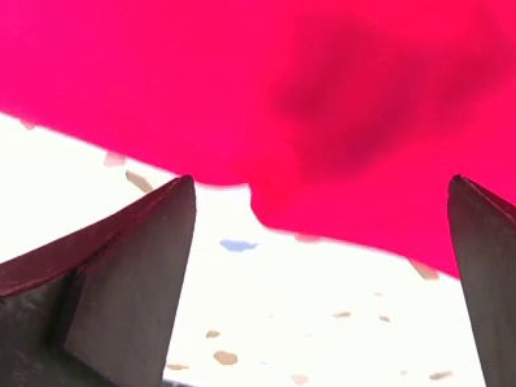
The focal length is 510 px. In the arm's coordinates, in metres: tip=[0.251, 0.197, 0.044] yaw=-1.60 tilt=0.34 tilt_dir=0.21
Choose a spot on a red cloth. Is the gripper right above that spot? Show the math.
Red cloth: pixel (333, 9)
Where the gripper would land: (328, 137)
Error right in the image ~ 0.002 m
Error up in the image ~ 0.045 m
Image right, in the arm's axes = (cos(yaw), sin(yaw)) = (cos(-1.60), sin(-1.60)) = (-0.029, -1.000)
Image up, in the arm's axes = (-sin(yaw), cos(yaw)) = (1.000, -0.029)
Move = error right * image right + error up * image up = 0.002 * (-0.029, -1.000) + 0.045 * (1.000, -0.029) = (0.045, -0.003) m
Target = tip + move = (0.251, 0.197) + (0.045, -0.003) = (0.296, 0.194) m
Distance to move = sqrt(0.045**2 + (-0.003)**2) = 0.045 m
Lined up (within 0.02 m)? 0.045 >= 0.02, so no
